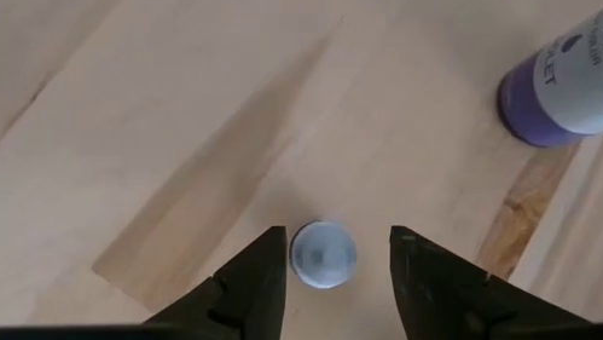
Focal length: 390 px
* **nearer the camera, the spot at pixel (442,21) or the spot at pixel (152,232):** The spot at pixel (152,232).
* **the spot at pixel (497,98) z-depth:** 6.0 inches.
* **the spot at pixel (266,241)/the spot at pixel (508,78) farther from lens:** The spot at pixel (508,78).
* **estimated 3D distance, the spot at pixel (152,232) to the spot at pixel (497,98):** 5.4 inches.
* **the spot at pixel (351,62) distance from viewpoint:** 5.9 inches.
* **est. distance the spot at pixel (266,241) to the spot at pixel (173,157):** 2.4 inches.
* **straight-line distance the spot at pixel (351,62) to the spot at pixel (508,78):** 2.4 inches.
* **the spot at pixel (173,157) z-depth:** 5.4 inches.
